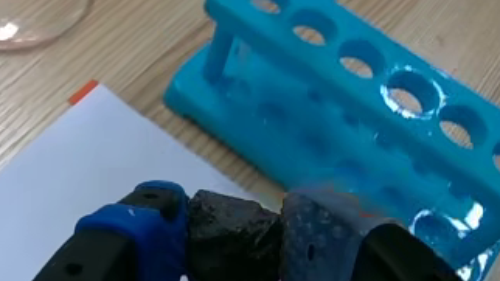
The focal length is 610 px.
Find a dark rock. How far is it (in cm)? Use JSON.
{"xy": [233, 235], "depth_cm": 14.1}
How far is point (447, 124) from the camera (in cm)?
29.4
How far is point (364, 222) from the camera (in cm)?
11.8
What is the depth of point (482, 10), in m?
0.361
